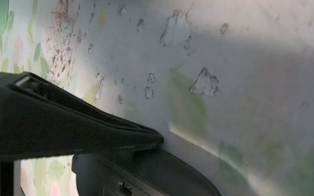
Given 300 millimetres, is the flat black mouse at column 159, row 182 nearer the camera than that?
Yes.
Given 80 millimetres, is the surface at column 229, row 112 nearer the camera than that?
No.
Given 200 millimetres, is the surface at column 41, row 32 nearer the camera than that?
No.
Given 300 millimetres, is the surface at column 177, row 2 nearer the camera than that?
Yes.
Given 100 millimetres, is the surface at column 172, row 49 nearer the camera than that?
No.
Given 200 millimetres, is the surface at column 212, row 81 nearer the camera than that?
Yes.
